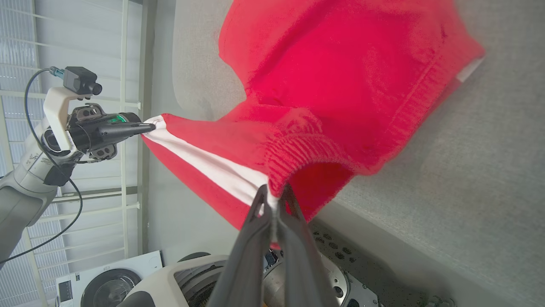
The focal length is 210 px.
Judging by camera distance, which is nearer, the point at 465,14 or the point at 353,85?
the point at 465,14

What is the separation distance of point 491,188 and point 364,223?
0.097 meters

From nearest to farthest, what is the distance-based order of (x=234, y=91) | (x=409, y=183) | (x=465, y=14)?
(x=465, y=14), (x=409, y=183), (x=234, y=91)

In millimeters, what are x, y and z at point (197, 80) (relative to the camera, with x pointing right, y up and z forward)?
(-160, 155, 446)

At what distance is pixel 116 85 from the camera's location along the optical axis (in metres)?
1.557

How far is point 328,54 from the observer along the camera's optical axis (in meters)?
0.195

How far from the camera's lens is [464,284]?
0.142 m

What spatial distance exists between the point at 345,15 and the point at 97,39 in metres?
1.853

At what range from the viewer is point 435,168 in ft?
0.480

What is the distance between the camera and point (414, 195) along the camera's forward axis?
0.159 metres

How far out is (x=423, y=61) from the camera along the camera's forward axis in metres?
0.142

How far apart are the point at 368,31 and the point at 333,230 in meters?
0.190

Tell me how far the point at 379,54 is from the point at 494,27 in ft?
0.220

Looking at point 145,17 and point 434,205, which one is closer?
point 434,205

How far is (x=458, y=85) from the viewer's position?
0.130 meters

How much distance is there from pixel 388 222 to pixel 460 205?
5.4 cm

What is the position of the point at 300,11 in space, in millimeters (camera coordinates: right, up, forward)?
(27, 135, 198)

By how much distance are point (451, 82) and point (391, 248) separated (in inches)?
5.43

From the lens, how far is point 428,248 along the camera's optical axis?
0.157 m

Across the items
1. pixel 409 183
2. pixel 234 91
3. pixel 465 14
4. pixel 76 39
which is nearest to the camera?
pixel 465 14

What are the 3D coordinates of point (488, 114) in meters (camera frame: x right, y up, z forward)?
(0.131, 0.023, 0.122)

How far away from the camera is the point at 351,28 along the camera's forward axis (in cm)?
17.5
